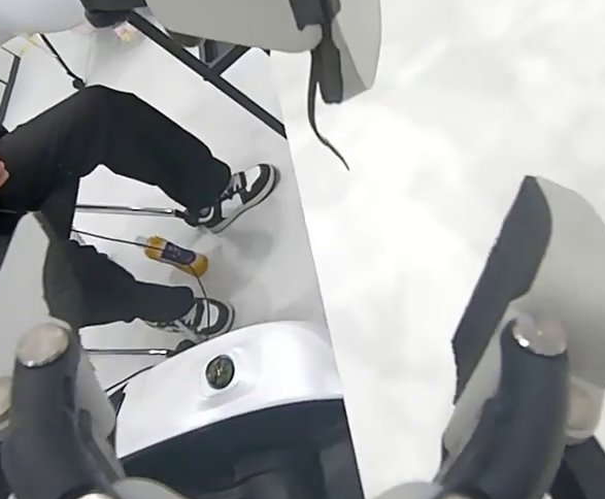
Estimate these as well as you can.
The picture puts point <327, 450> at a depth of 70.3 centimetres.
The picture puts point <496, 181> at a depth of 28.9 centimetres.
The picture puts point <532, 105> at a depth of 28.6 centimetres.
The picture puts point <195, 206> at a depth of 121.1 centimetres.
